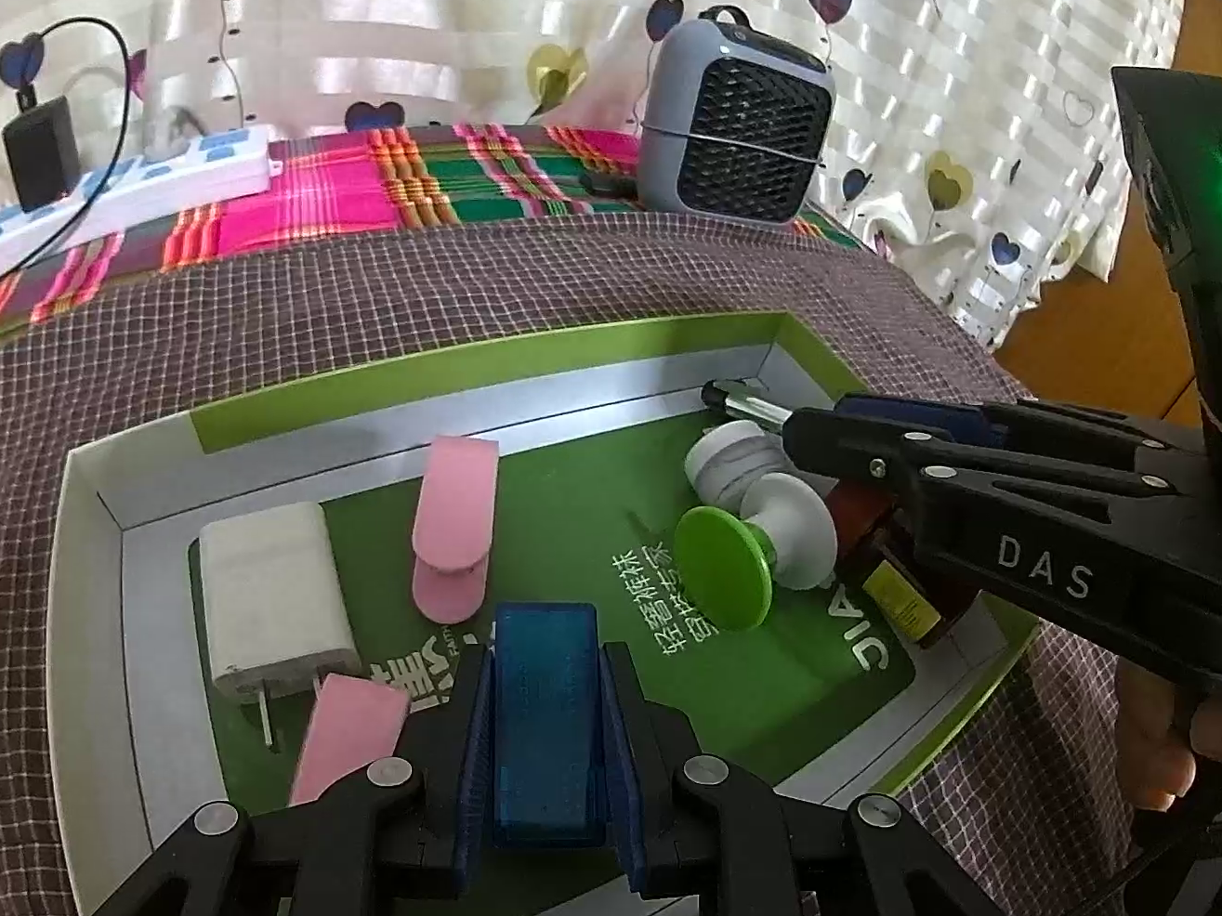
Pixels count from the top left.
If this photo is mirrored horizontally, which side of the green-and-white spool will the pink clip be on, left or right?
Right
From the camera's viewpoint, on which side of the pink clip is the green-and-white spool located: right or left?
Right
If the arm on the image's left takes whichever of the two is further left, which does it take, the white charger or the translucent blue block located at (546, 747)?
The white charger
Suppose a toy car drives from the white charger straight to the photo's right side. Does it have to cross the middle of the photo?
Yes
